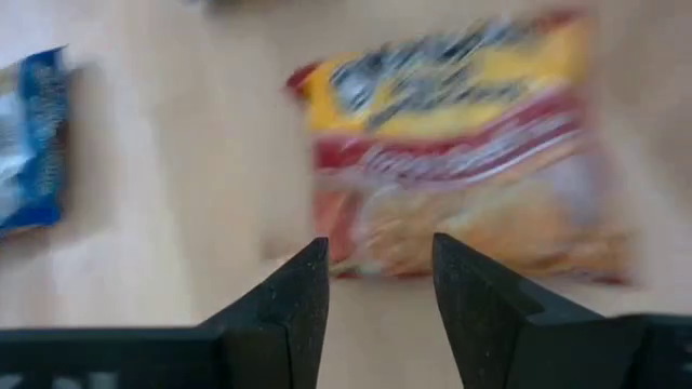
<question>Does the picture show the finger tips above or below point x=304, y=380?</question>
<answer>Above</answer>
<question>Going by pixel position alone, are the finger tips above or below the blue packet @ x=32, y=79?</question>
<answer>Below</answer>
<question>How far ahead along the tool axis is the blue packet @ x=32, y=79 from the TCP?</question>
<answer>148 millimeters</answer>
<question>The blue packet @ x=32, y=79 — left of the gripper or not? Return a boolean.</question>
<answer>True</answer>
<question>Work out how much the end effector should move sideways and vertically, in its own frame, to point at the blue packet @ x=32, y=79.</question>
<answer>Left 219 millimeters; up 46 millimeters</answer>
